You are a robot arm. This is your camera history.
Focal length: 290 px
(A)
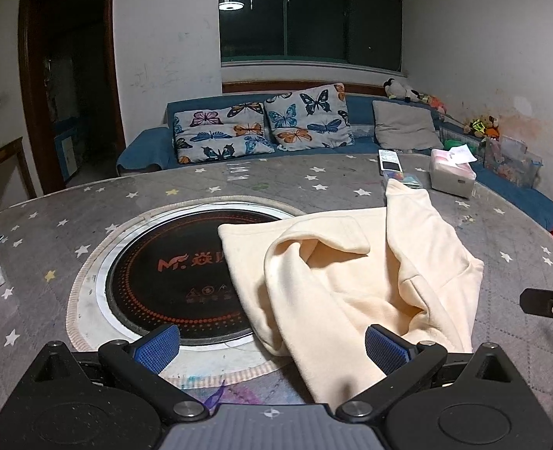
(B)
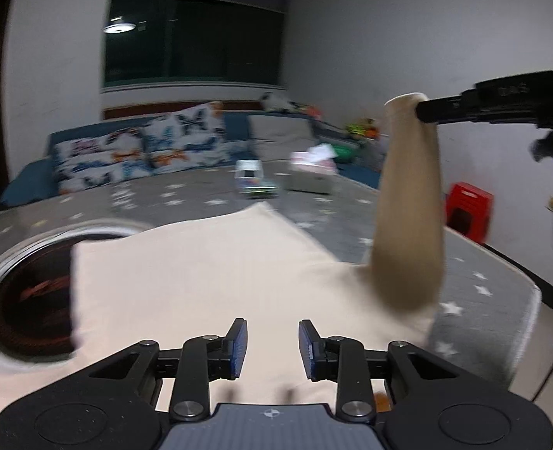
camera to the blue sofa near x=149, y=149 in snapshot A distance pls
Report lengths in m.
I'd say 1.35 metres.

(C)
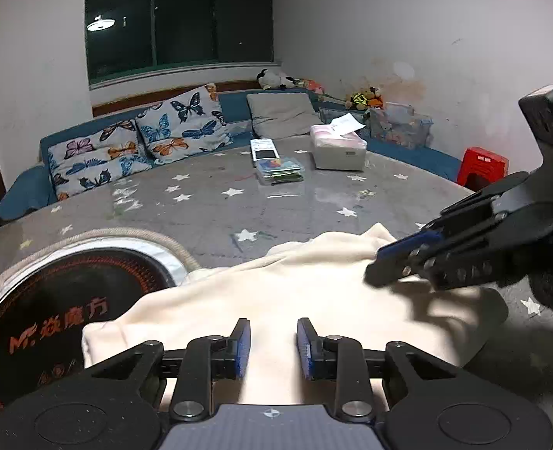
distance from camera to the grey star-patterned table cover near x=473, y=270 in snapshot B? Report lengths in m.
That's 0.35 metres.

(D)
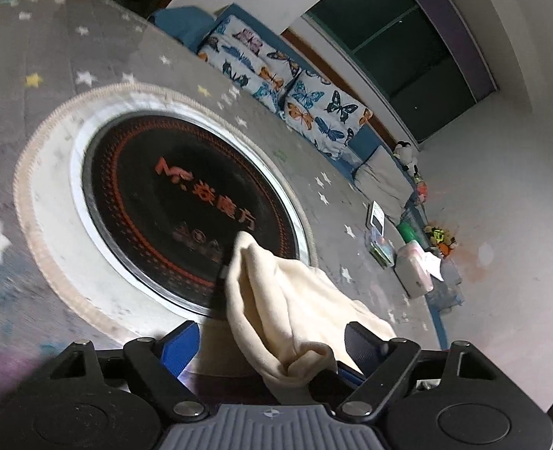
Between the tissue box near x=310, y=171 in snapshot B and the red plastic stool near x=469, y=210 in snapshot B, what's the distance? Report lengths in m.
Looks like 1.49 metres.

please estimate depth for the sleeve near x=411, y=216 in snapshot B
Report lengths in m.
I'd say 0.22 metres.

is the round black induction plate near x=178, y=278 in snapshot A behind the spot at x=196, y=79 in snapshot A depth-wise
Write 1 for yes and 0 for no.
0

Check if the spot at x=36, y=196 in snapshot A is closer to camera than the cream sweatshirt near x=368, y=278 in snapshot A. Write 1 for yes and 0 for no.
0

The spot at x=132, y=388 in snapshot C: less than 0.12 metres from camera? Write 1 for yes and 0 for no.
1

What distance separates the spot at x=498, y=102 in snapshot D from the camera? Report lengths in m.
2.39 metres from the camera.

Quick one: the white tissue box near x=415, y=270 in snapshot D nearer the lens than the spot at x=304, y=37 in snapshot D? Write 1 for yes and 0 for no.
1

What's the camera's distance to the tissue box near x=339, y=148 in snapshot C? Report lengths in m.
Around 0.46 metres.

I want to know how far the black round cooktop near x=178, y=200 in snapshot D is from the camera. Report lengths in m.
It's 0.23 metres away.

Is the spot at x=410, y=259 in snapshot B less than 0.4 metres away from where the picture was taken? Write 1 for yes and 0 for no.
1

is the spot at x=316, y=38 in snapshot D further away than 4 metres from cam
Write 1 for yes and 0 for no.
0

